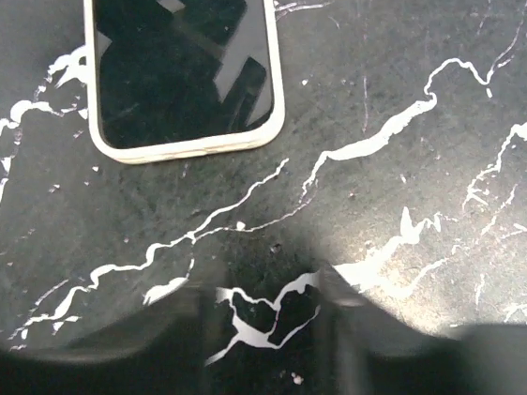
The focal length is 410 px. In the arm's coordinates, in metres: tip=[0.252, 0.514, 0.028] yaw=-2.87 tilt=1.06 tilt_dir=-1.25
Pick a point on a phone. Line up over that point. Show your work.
Phone: pixel (186, 87)
Going straight down, the gripper lands at: (268, 270)
Error right in the picture ≈ -0.031 m
Error up in the picture ≈ 0.070 m
Picture right, in the arm's axes = (cos(yaw), sin(yaw)) = (cos(-2.87), sin(-2.87)) = (-0.963, -0.268)
Picture up, in the arm's axes = (-sin(yaw), cos(yaw)) = (0.268, -0.963)
Move = error right · picture right + error up · picture up = -0.031 · (-0.963, -0.268) + 0.070 · (0.268, -0.963) = (0.049, -0.059) m
New position = tip + move = (0.252, 0.514) + (0.049, -0.059) = (0.301, 0.455) m
Length of the move = √(0.049² + (-0.059)²) = 0.077 m
Lined up before moving (within 0.02 m)? 0.077 ≥ 0.02, so no
